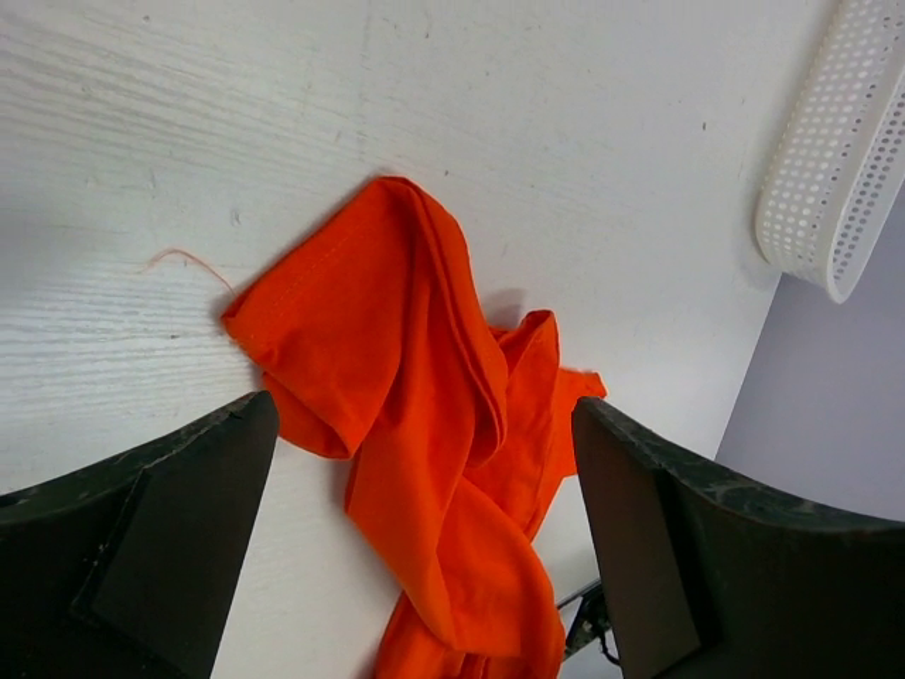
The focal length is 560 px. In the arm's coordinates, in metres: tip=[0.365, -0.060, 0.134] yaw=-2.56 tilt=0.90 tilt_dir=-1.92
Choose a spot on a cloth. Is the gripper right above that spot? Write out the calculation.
Cloth: pixel (390, 375)
Where the gripper would land: (237, 312)
Error right in the picture: about 0.058 m
Error up in the picture: about -0.039 m
Picture right, in the arm's axes = (cos(yaw), sin(yaw)) = (cos(-2.56), sin(-2.56)) = (-0.836, -0.549)
Picture up, in the arm's axes = (-sin(yaw), cos(yaw)) = (0.549, -0.836)
Move = error right * picture right + error up * picture up = 0.058 * (-0.836, -0.549) + (-0.039) * (0.549, -0.836) = (-0.070, 0.001) m
Goal = tip + move = (0.365, -0.060) + (-0.070, 0.001) = (0.295, -0.059) m
Distance to move = sqrt((-0.070)^2 + 0.001^2) = 0.070 m
Lined up (within 0.02 m)? 0.070 >= 0.02, so no
